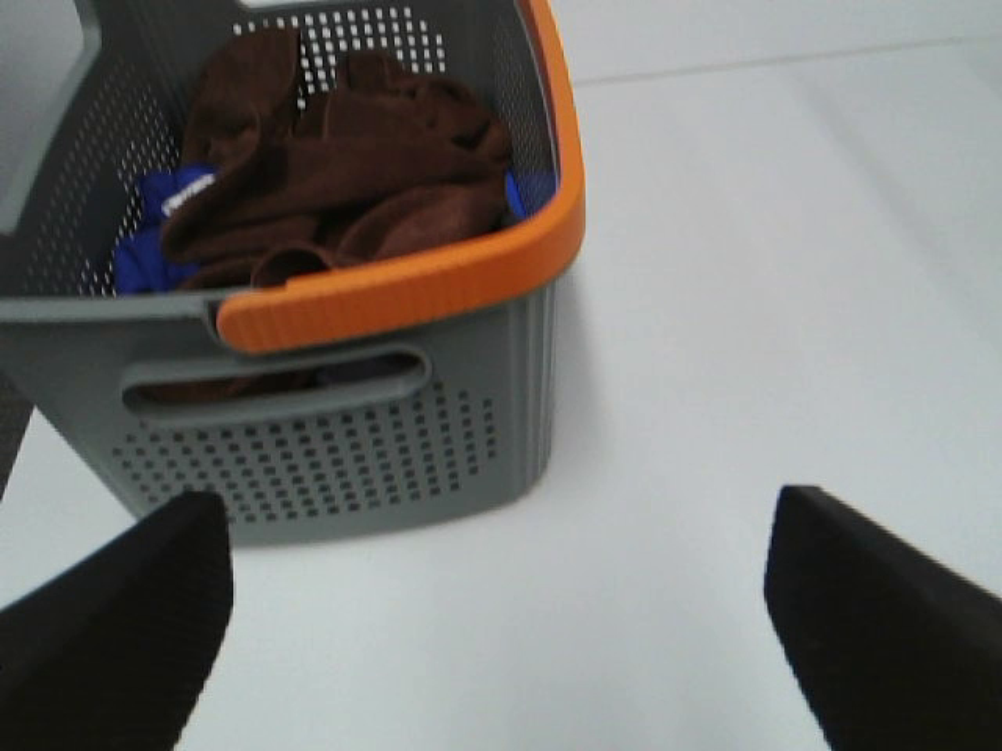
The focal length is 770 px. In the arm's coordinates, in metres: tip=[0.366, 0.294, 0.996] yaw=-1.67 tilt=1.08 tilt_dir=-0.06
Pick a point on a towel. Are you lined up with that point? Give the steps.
Towel: at (345, 180)
Going straight down, the gripper lands: below the picture
Error right in the picture ≈ -0.093 m
Error up in the picture ≈ 0.300 m
Picture right, in the arm's axes = (cos(yaw), sin(yaw)) = (cos(-1.67), sin(-1.67)) = (-0.099, -0.995)
Picture up, in the arm's axes = (-sin(yaw), cos(yaw)) = (0.995, -0.099)
Move = error right × picture right + error up × picture up = -0.093 × (-0.099, -0.995) + 0.300 × (0.995, -0.099) = (0.308, 0.063) m
Goal = tip + move = (0.366, 0.294) + (0.308, 0.063) = (0.674, 0.357) m
Distance to move = √(0.308² + 0.063²) = 0.314 m
Lined up (within 0.02 m)? 0.314 ≥ 0.02, so no
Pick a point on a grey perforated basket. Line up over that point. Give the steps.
Grey perforated basket: at (313, 454)
Going straight down, the gripper lands: below the picture
Error right in the picture ≈ -0.092 m
Error up in the picture ≈ 0.138 m
Picture right, in the arm's axes = (cos(yaw), sin(yaw)) = (cos(-1.67), sin(-1.67)) = (-0.099, -0.995)
Picture up, in the arm's axes = (-sin(yaw), cos(yaw)) = (0.995, -0.099)
Move = error right × picture right + error up × picture up = -0.092 × (-0.099, -0.995) + 0.138 × (0.995, -0.099) = (0.146, 0.078) m
Goal = tip + move = (0.366, 0.294) + (0.146, 0.078) = (0.512, 0.372) m
Distance to move = √(0.146² + 0.078²) = 0.166 m
Lined up before the move (within 0.02 m)? 0.166 ≥ 0.02, so no
